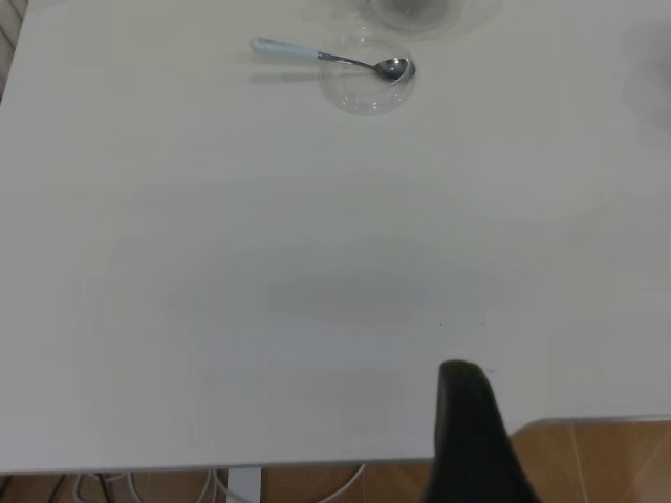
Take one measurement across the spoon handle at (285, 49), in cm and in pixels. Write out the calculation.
Physical size ≈ 6.4 cm
Endpoints: (250, 42), (317, 56)
Size in pixels = sqrt((317 - 250)^2 + (56 - 42)^2) = 68 px
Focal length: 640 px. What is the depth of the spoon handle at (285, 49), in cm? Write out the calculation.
Depth = focal length * physical size / size in pixels = 640 * 6.4 / 68 = 60.2 cm
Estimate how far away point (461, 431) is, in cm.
9.9
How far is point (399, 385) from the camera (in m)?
0.462
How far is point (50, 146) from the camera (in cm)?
56.2
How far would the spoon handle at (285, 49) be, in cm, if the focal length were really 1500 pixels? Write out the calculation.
Depth = focal length * physical size / size in pixels = 1500 * 6.4 / 68 = 141.2 cm
